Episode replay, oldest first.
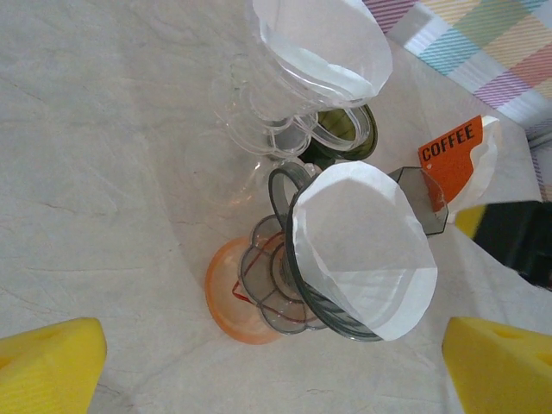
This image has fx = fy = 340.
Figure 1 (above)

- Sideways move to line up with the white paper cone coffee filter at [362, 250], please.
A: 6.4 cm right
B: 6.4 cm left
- A
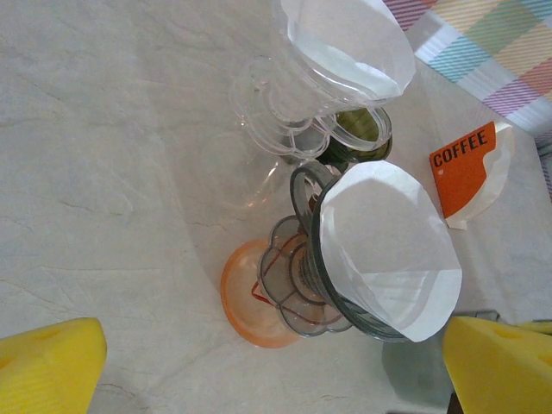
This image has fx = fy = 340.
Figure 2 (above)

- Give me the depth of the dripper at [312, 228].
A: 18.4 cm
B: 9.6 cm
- A
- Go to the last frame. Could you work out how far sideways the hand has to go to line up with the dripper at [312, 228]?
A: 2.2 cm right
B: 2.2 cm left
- A
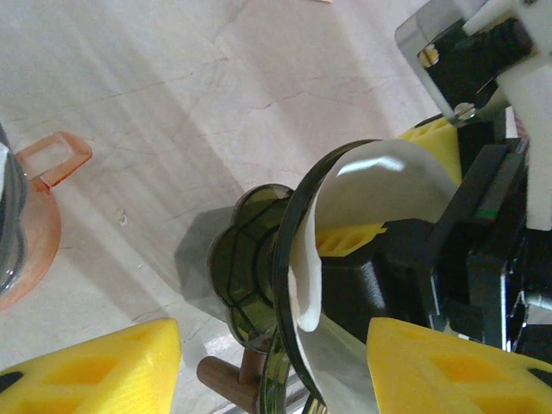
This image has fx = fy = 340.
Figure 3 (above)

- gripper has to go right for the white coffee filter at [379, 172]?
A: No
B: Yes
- B
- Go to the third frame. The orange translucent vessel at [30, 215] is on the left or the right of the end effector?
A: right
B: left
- B
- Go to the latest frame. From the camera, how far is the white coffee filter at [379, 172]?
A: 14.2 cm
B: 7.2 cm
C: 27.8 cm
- A
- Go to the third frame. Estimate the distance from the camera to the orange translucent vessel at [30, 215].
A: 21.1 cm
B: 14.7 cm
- A
